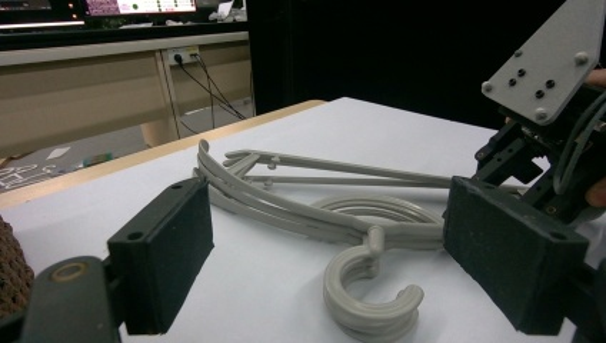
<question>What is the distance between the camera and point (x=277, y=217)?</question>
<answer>11.7 inches</answer>
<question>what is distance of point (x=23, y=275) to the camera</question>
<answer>8.8 inches</answer>
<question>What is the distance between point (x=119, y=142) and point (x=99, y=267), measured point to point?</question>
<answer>94.7 inches</answer>
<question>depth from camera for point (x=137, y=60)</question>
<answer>57.0 inches</answer>
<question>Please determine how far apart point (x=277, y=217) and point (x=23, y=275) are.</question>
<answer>7.7 inches</answer>
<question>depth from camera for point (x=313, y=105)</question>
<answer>28.5 inches</answer>
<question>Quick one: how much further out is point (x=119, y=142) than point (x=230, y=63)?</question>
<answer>14.6 inches</answer>
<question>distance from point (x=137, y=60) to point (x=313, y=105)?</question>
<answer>44.9 inches</answer>
